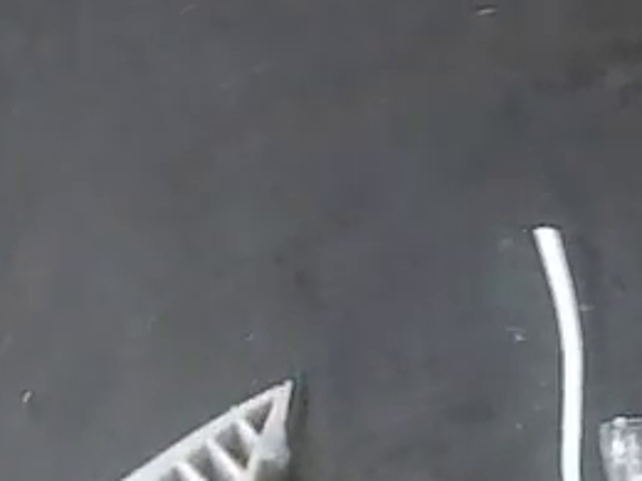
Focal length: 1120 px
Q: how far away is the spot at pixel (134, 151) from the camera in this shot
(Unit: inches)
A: 9.6 in
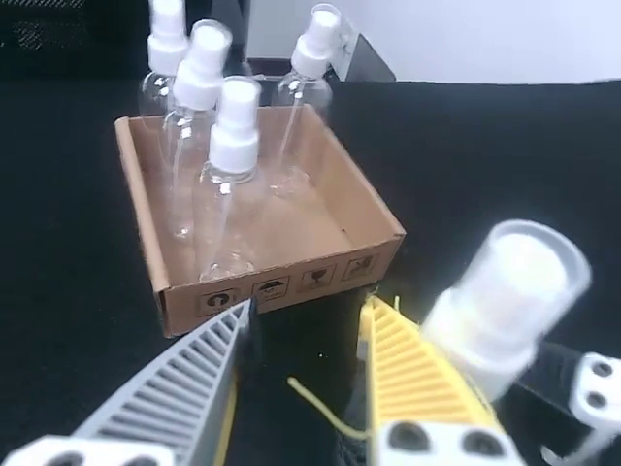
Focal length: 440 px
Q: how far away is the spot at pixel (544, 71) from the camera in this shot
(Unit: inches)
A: 32.4 in
